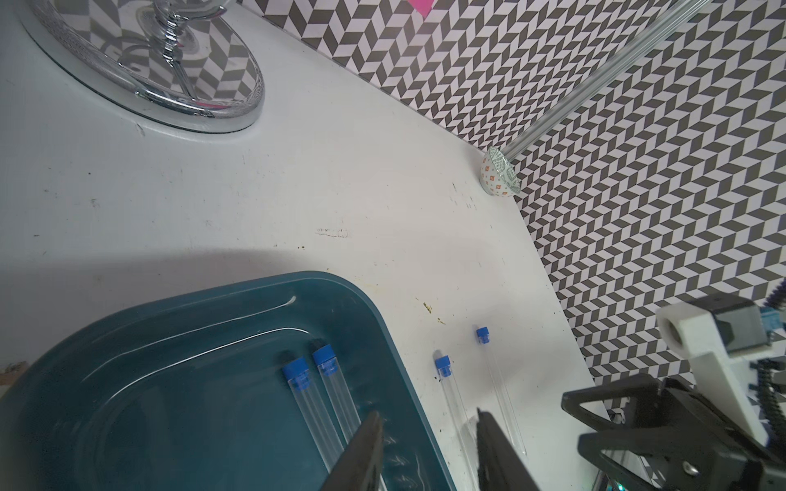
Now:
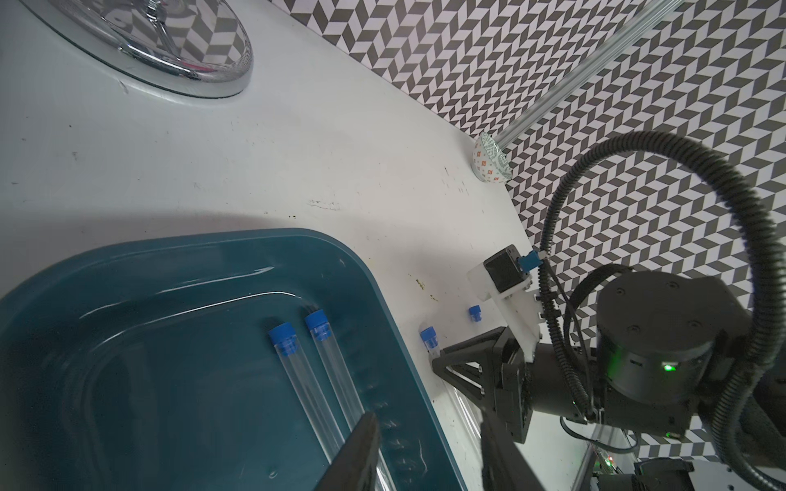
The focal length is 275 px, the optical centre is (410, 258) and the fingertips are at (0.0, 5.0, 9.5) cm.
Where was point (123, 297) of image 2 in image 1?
[138, 346]
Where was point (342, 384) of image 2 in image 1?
[349, 419]
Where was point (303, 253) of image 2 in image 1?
[313, 292]
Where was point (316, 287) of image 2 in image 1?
[324, 321]
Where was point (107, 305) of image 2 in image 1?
[121, 354]
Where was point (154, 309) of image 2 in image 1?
[167, 355]
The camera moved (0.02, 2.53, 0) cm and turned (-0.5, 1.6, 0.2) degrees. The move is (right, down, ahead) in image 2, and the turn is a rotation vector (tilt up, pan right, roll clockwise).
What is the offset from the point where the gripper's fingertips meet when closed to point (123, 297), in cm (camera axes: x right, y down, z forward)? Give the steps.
In image 1: (138, 346)
Lens distortion: small
Corrected for the turn = (138, 346) rotated by (0.5, -1.6, -0.2) degrees = (123, 347)
Shift in y = 347 - 297 = 50 px
Pixels from centre = 347 - 258 = 89 px
Depth = (focal length × move down - pixels from centre × move ahead) / shift = (275 × 2.53 - 89 × 0) / 50 = (695.75 - 0) / 50 = 695.75 / 50 = 13.9 cm
Right of the camera ≈ -14.6 cm
Down from the camera ≈ 1.8 cm
Offset = (right, down, depth) - fingertips = (-14.6, 1.8, 13.9) - (0.0, 5.0, 9.5) = (-14.6, -3.2, 4.4) cm
Between the fingers? no
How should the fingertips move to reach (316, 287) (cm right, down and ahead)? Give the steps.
In image 1: (324, 321)
Lens distortion: small
Corrected for the turn = (324, 321) rotated by (0.5, -1.6, -0.2) degrees = (316, 319)
Shift in y = 319 - 287 = 32 px
Pixels from centre = 319 - 258 = 61 px
Depth = (focal length × move down - pixels from centre × move ahead) / shift = (275 × 2.53 - 61 × 0) / 32 = (695.75 - 0) / 32 = 695.75 / 32 = 21.7 cm
Right of the camera = (x - centre x) × depth / focal length = (316 - 410) × 21.7 / 275 = -7.4 cm
Down from the camera = (y - centre y) × depth / focal length = (287 - 258) × 21.7 / 275 = 2.3 cm
Offset = (right, down, depth) - fingertips = (-7.4, 2.3, 21.7) - (0.0, 5.0, 9.5) = (-7.4, -2.7, 12.2) cm
Between the fingers? no
